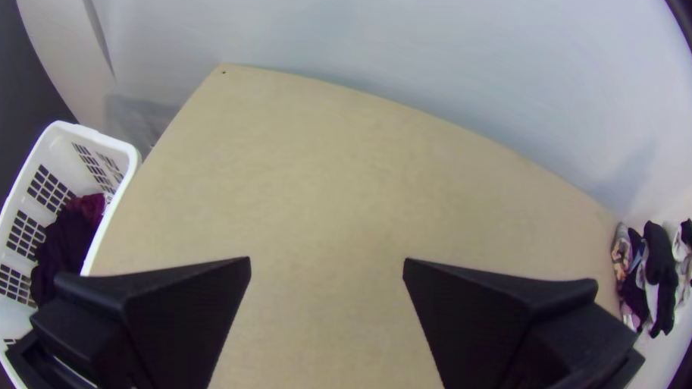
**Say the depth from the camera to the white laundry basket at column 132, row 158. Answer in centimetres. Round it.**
29 cm

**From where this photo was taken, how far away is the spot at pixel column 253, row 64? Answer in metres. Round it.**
0.41 m

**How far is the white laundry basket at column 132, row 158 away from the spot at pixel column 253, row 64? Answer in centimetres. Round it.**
26 cm

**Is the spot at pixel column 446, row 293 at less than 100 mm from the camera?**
Yes

